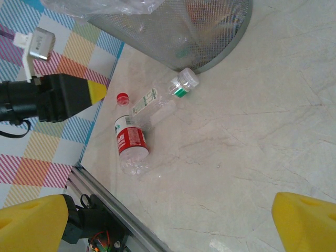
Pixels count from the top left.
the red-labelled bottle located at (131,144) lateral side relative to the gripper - Left.
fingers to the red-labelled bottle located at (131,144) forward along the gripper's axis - 30 cm.
